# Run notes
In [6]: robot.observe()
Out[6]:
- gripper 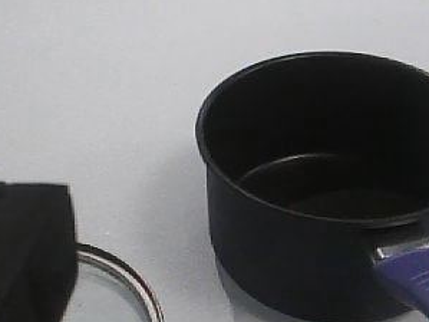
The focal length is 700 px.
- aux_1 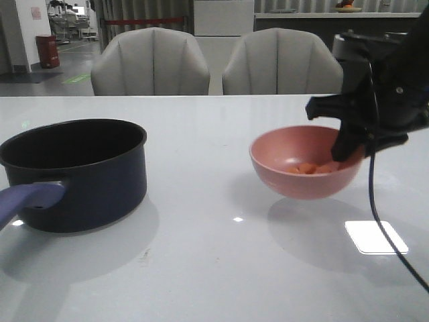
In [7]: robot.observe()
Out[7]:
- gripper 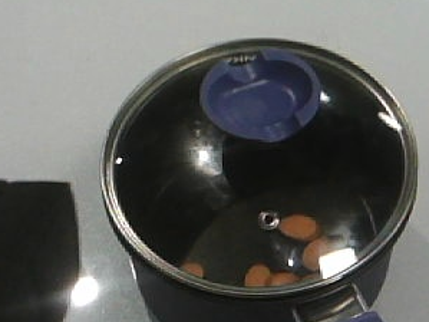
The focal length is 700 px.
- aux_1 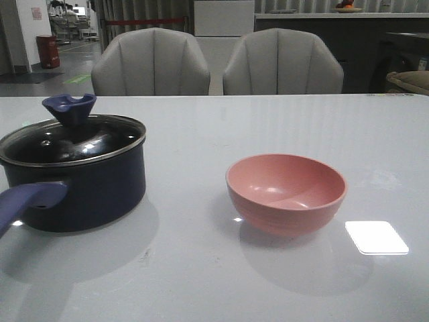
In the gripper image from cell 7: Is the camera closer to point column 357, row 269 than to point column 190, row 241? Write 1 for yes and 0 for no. 1
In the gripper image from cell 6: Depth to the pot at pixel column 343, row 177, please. I'd say 49.7 cm.
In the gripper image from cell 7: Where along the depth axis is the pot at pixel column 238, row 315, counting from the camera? The pot at pixel column 238, row 315 sits about 35.2 cm away.
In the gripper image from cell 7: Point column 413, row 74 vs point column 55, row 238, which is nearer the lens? That would be point column 55, row 238.
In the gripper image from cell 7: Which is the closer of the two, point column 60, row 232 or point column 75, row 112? Pretty sure it's point column 60, row 232.
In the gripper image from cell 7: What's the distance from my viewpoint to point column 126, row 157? The depth is 40.3 cm.
